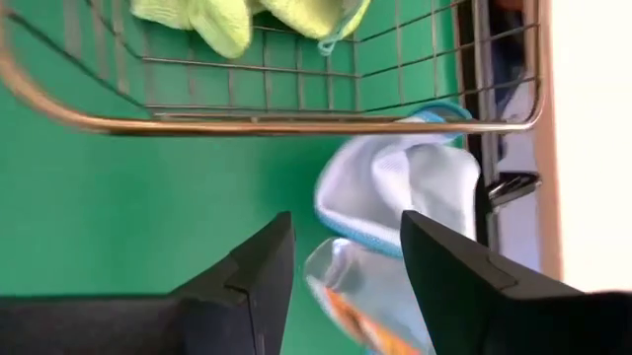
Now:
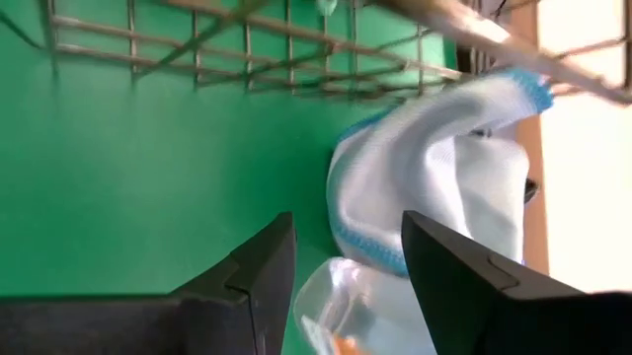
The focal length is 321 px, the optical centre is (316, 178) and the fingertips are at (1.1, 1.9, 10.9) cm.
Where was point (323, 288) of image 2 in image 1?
[326, 256]
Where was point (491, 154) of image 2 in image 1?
[447, 161]
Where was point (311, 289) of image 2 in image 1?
[317, 256]
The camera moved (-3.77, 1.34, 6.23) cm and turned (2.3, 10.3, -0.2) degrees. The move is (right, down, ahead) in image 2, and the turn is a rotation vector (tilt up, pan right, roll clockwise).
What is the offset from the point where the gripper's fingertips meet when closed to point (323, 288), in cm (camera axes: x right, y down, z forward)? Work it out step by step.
Match in image 1: (326, 256)
Lens distortion: small
Corrected for the turn = (326, 256) rotated by (-2.3, -10.3, 0.2) degrees = (267, 271)
Disparity in x = 267 − 323 = -56 px
Pixels from centre = 267 − 316 = -49 px
Depth = (focal length × move right − pixels from centre × move ahead) / disparity = (321 × (-3.77) − (-49) × 6.23) / (-56) = (-1210.17 − (-305.27)) / (-56) = -904.9 / (-56) = 16.2 cm
Right of the camera = (x − centre x) × depth / focal length = (323 − 316) × 16.2 / 321 = 0.4 cm
Down from the camera = (y − centre y) × depth / focal length = (288 − 178) × 16.2 / 321 = 5.6 cm
From the fingertips = (right, down, depth) − fingertips = (0.4, 5.6, 16.2) − (1.1, 1.9, 10.9) = (-0.7, 3.7, 5.3) cm
Is that point where the fingertips would close? no
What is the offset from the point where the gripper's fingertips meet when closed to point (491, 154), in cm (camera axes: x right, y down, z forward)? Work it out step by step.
Match in image 1: (447, 161)
Lens distortion: small
Corrected for the turn = (447, 161) rotated by (-2.3, -10.3, 0.2) degrees = (384, 175)
Disparity in x = 384 − 491 = -107 px
Pixels from centre = 384 − 316 = 68 px
Depth = (focal length × move right − pixels from centre × move ahead) / disparity = (321 × (-3.77) − 68 × 6.23) / (-107) = (-1210.17 − 423.64) / (-107) = -1633.81 / (-107) = 15.3 cm
Right of the camera = (x − centre x) × depth / focal length = (491 − 316) × 15.3 / 321 = 8.3 cm
Down from the camera = (y − centre y) × depth / focal length = (154 − 178) × 15.3 / 321 = -1.1 cm
From the fingertips = (right, down, depth) − fingertips = (8.3, -1.1, 15.3) − (1.1, 1.9, 10.9) = (7.2, -3.0, 4.4) cm
Is that point where the fingertips would close? no
